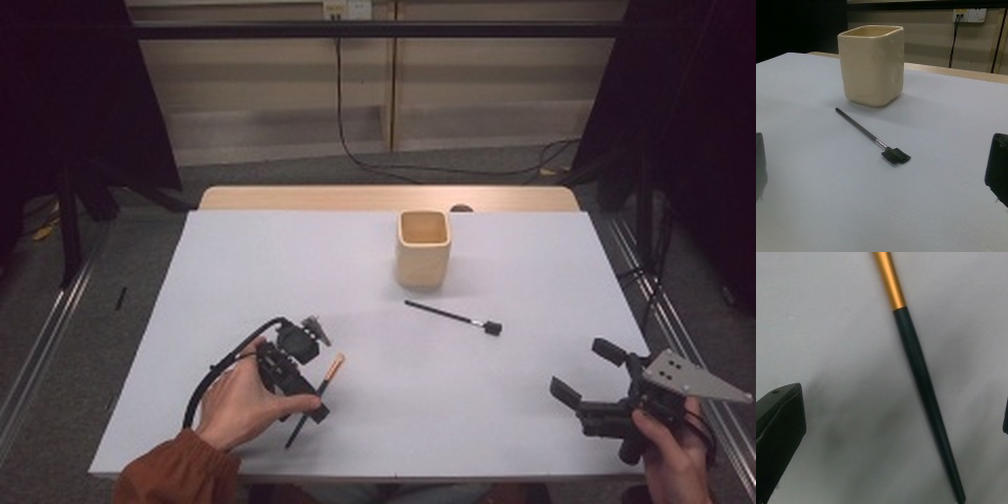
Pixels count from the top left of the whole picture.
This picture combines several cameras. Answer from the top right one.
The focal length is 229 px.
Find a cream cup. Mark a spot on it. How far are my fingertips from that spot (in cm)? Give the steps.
Where the fingertips would meet: at (872, 138), depth ≈ 11.2 cm
Cream cup: at (872, 65), depth ≈ 32.2 cm
Ahead = object depth − fingertip depth = 32.2 − 11.2 = 21.0 cm
Right of the fingertips ≈ 1.6 cm
Down from the fingertips ≈ -9.0 cm
Straight-line distance = √(ahead² + right² + down²) = √(21.0² + 1.6² + (-9.0)²) = 22.9 cm
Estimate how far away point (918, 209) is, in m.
0.199
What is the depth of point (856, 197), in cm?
21.7
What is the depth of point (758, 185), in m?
0.079
